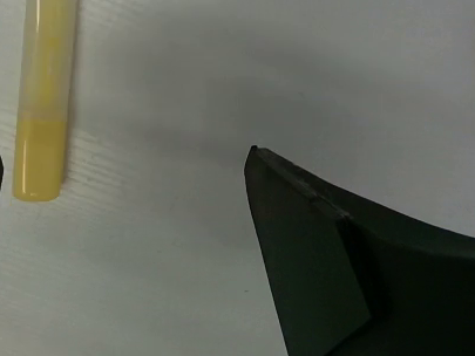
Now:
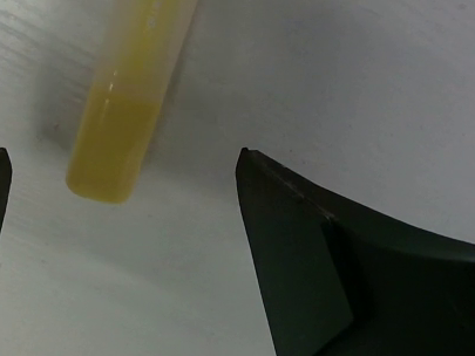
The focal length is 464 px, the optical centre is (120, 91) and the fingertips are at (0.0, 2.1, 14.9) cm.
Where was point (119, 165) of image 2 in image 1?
[45, 170]
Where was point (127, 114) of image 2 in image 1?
[45, 131]
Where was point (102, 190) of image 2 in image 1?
[37, 191]
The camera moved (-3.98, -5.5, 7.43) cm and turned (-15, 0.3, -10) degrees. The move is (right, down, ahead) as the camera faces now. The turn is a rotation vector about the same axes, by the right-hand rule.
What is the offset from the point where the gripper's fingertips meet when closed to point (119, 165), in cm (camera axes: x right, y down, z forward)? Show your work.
Match in image 1: (45, 170)
Lens distortion: small
Without the rotation = (45, 170) rotated by (15, -0.3, 10) degrees = (41, 34)
Shift in y = 34 - 165 = -131 px
Pixels from centre = 34 - 91 = -57 px
Depth = (focal length × move down - pixels from centre × move ahead) / shift = (464 × (-5.5) - (-57) × 7.43) / (-131) = (-2552 - (-423.51)) / (-131) = -2128.49 / (-131) = 16.2 cm
Right of the camera = (x - centre x) × depth / focal length = (119 - 120) × 16.2 / 464 = 0.0 cm
Down from the camera = (y - centre y) × depth / focal length = (165 - 91) × 16.2 / 464 = 2.6 cm
Offset = (right, down, depth) - fingertips = (0.0, 2.6, 16.2) - (0.0, 2.1, 14.9) = (0.0, 0.5, 1.3) cm
Between the fingers? maybe
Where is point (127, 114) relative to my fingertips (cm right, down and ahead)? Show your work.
Match in image 1: (45, 131)
Lens distortion: small
Without the rotation = (45, 131) rotated by (15, -0.3, 10) degrees = (46, -5)
Shift in y = -5 - 114 = -119 px
Pixels from centre = -5 - 91 = -96 px
Depth = (focal length × move down - pixels from centre × move ahead) / shift = (464 × (-5.5) - (-96) × 7.43) / (-119) = (-2552 - (-713.28)) / (-119) = -1838.72 / (-119) = 15.5 cm
Right of the camera = (x - centre x) × depth / focal length = (127 - 120) × 15.5 / 464 = 0.2 cm
Down from the camera = (y - centre y) × depth / focal length = (114 - 91) × 15.5 / 464 = 0.8 cm
Offset = (right, down, depth) - fingertips = (0.2, 0.8, 15.5) - (0.0, 2.1, 14.9) = (0.2, -1.3, 0.6) cm
Between the fingers? maybe
